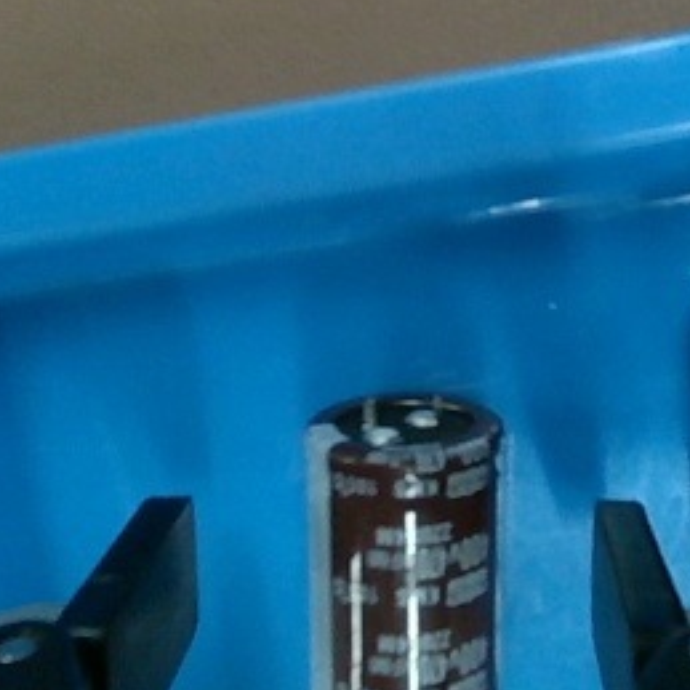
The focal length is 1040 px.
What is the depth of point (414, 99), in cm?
13.6
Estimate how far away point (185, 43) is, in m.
0.172
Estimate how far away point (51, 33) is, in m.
0.174
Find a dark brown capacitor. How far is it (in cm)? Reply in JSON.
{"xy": [403, 462], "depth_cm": 14.2}
